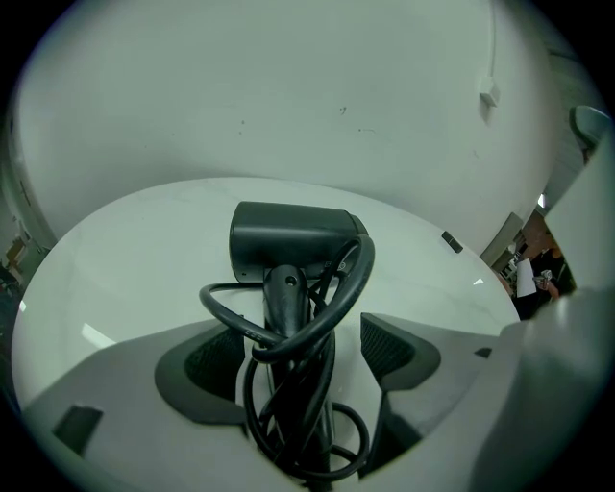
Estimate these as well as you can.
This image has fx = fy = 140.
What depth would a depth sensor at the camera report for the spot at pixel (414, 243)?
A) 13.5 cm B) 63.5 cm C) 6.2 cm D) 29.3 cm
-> D) 29.3 cm
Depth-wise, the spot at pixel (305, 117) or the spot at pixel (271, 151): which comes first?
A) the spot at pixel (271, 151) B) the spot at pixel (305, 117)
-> B) the spot at pixel (305, 117)
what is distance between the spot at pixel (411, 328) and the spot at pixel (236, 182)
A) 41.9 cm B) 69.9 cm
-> A) 41.9 cm
